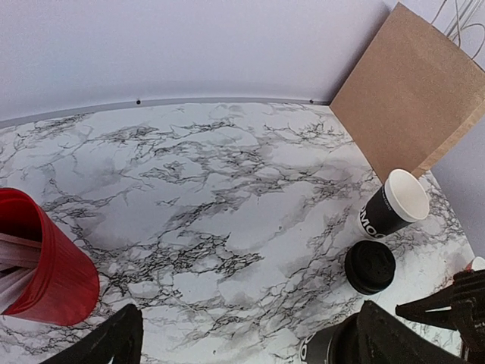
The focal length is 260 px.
depth from camera for the open black cup seen at column 394, row 205
[mm] approximately 327 millimetres
Relative to the gripper, how far over to the left or right is the open black cup seen at column 394, row 205 in mm? right by 210 millimetres
